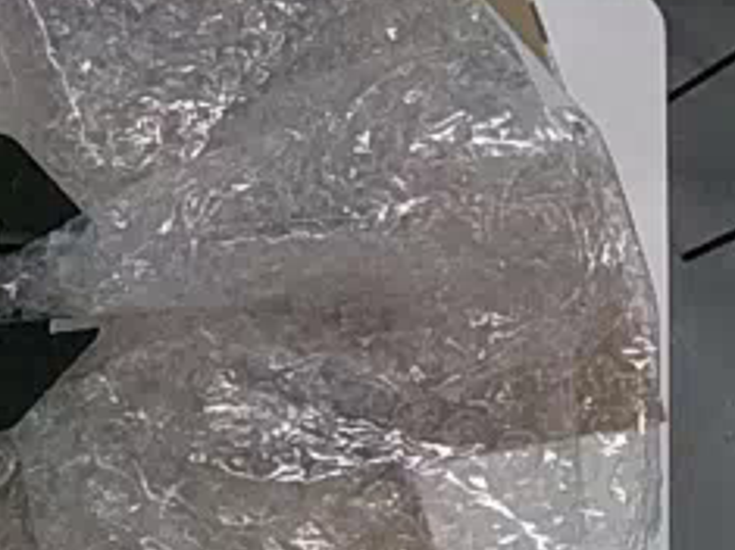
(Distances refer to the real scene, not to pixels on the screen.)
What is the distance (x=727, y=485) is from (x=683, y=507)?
160mm

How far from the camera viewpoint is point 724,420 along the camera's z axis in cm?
165.2

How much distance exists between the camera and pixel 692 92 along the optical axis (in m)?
2.247

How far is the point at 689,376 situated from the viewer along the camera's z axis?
65.80 inches

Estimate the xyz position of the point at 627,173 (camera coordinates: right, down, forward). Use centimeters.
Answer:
(19.4, -7.6, 50.7)

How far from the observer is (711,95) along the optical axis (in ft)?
7.476

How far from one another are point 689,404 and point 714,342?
0.767 ft

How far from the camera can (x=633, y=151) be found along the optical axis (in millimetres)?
525

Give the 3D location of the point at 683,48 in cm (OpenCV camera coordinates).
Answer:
(107.3, -77.1, 229.6)

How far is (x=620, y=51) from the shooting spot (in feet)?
1.929

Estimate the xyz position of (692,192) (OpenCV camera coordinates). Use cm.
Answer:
(95.6, -24.4, 198.7)

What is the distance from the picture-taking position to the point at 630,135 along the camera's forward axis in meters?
0.534

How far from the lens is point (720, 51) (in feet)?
7.804

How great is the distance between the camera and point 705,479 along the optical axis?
154.2 cm
